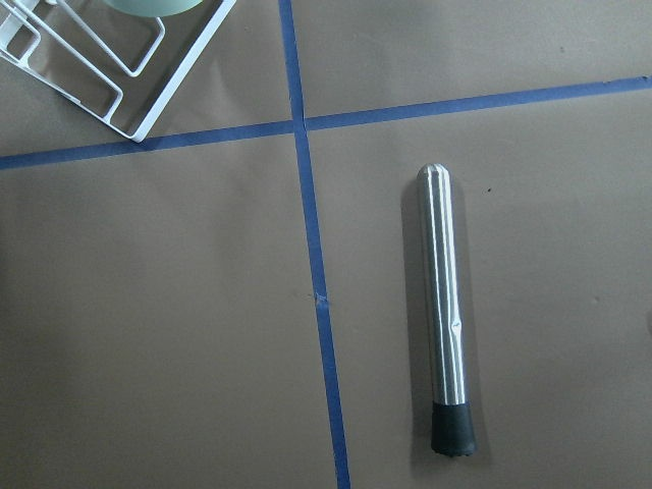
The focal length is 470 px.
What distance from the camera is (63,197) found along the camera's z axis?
360mm

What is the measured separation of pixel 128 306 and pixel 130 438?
0.328 feet

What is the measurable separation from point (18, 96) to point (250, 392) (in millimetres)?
288

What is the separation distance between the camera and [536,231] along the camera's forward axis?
358 millimetres

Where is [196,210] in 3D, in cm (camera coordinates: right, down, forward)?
(-9.9, -2.8, 36.0)

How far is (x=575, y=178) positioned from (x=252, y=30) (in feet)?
0.885

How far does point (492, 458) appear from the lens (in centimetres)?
35.6

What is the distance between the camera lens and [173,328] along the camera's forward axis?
1.176 ft

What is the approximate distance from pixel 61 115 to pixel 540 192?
1.210ft

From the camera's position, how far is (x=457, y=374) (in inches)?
13.56

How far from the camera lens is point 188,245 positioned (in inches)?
14.15

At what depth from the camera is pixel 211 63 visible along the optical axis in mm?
361

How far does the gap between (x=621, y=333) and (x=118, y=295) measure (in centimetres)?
38.1

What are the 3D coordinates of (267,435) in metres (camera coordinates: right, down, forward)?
(-0.044, 0.142, 0.357)

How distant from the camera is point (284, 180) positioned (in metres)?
0.360

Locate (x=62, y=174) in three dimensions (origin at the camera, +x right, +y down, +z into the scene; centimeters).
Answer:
(-20.1, -5.5, 36.1)

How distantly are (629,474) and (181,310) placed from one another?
0.359 metres

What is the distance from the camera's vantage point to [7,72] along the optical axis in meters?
0.362
